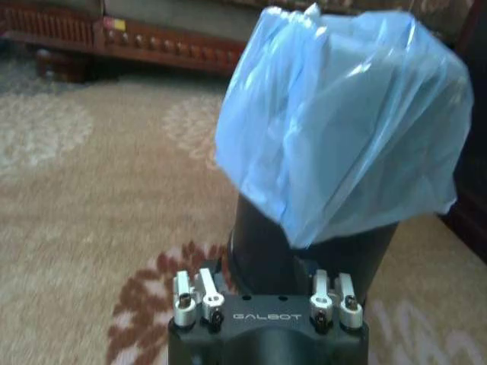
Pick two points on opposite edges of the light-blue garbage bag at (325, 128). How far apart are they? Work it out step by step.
Physical span ≈ 26.6 cm
Edge pixels: (219, 120), (465, 139)
Span in the image = √((465 - 219)² + (139 - 120)²) = 247 px
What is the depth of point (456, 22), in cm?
85.5
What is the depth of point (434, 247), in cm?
51.7
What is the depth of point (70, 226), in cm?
38.6
